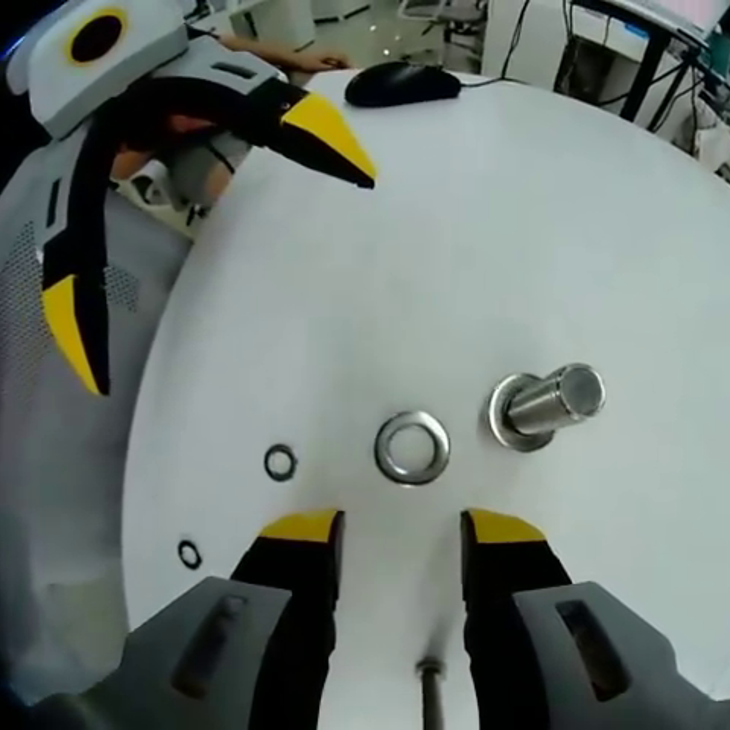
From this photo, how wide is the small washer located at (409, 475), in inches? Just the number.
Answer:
1.4
